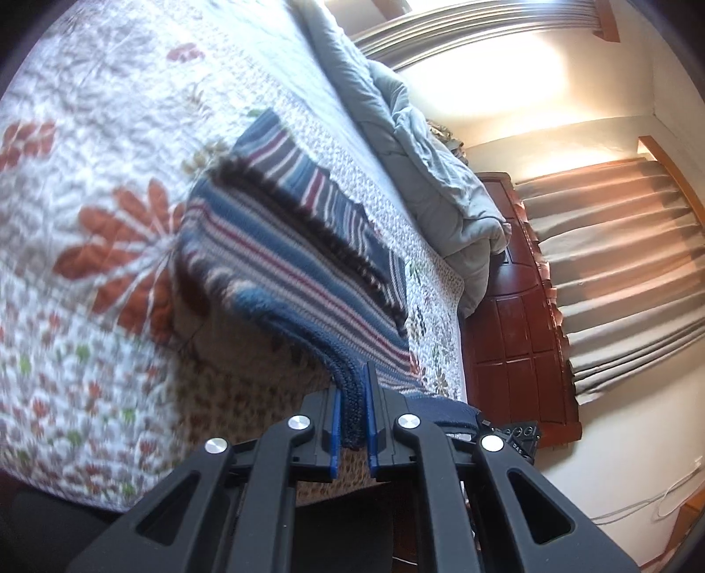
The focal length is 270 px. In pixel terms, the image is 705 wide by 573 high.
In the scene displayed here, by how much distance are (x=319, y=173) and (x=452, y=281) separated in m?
0.859

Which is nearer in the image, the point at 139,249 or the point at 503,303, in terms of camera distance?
the point at 139,249

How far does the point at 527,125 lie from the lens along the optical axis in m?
1.654

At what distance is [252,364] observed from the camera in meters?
0.276

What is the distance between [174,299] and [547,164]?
2.358 m

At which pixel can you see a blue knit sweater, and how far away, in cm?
(282, 256), 34.2 cm

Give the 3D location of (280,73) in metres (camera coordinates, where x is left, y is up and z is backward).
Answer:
(0.189, 0.597, -0.507)

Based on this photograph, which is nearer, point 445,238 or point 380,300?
point 380,300

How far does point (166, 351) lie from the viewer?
197mm

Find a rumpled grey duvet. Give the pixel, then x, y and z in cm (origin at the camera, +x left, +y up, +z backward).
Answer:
[423,146], at (-28.9, 62.6, -94.6)

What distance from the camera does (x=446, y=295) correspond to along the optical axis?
1.125m

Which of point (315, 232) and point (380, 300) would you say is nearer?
point (315, 232)

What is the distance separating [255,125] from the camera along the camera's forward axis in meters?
0.333

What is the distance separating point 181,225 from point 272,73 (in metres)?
0.546

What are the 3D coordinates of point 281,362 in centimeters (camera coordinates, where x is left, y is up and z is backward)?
(8.3, -7.3, -30.4)

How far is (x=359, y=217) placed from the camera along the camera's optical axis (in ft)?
1.842

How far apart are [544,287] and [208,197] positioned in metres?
1.558

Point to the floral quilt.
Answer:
(88, 185)

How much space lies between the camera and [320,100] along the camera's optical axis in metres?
0.660

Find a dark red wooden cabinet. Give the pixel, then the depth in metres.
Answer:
(516,322), 1.208 metres

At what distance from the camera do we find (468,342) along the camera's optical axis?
1.260 m
